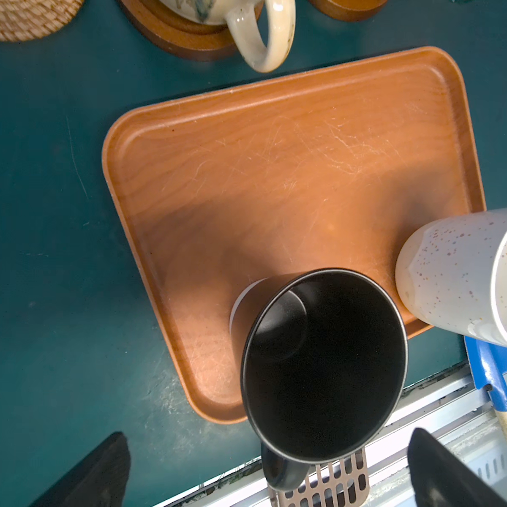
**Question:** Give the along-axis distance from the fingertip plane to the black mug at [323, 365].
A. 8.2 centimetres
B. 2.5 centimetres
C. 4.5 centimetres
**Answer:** A

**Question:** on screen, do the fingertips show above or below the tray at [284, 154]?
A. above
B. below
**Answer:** B

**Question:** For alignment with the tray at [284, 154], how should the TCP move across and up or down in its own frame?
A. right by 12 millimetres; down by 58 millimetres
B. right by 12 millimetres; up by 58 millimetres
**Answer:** B

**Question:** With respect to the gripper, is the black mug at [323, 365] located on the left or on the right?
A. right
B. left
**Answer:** A

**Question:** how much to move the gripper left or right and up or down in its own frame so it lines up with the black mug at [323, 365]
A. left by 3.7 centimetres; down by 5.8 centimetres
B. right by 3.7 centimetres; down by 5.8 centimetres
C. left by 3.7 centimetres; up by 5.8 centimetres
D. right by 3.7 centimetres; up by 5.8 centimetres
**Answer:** B

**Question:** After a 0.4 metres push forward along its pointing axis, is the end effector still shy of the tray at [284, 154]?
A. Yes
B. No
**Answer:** B

